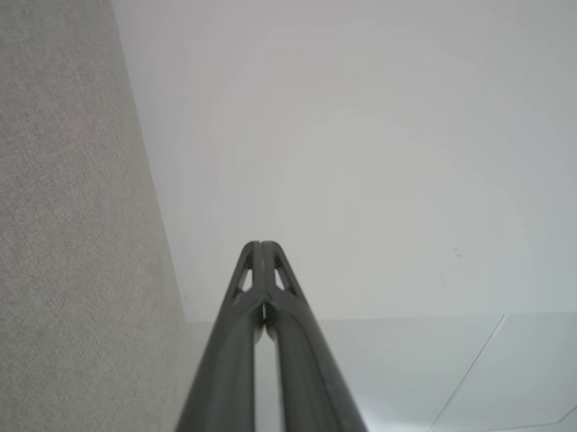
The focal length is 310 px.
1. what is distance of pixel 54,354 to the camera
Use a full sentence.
Measured from the camera, pixel 54,354 is 19.5 centimetres away.
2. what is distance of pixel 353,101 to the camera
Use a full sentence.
Measured from the camera, pixel 353,101 is 51.8 centimetres away.
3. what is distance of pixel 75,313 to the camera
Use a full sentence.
Measured from the camera, pixel 75,313 is 21.6 centimetres away.
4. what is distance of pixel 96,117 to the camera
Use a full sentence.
Measured from the camera, pixel 96,117 is 25.1 centimetres away.
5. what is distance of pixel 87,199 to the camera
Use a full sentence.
Measured from the camera, pixel 87,199 is 23.3 centimetres away.
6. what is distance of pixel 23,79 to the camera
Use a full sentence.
Measured from the camera, pixel 23,79 is 16.8 centimetres away.
